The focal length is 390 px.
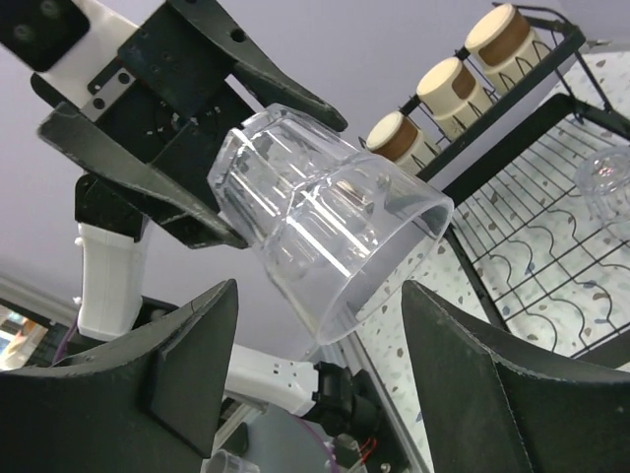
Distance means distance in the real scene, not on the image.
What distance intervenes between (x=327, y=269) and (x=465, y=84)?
44.5 centimetres

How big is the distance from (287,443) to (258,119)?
772 mm

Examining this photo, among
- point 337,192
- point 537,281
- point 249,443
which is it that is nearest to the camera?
point 337,192

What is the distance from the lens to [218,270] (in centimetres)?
78.5

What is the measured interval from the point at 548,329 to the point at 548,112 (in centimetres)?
37.4

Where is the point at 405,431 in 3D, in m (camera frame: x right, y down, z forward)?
(0.126, 0.289, 0.590)

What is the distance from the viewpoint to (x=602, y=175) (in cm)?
43.4

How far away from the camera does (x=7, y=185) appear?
2.157 ft

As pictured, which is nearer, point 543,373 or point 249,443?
point 543,373

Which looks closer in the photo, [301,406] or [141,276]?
[141,276]

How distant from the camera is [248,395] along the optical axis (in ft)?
1.746

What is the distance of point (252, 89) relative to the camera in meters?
0.218

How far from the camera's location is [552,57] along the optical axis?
400 millimetres

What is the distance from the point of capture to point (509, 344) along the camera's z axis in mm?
85

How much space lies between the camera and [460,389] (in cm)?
8.7

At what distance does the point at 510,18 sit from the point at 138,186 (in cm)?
46.4

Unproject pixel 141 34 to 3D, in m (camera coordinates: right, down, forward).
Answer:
(-0.100, -0.114, 0.210)

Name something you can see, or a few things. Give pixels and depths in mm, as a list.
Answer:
- rack tray (532, 236): 599 mm
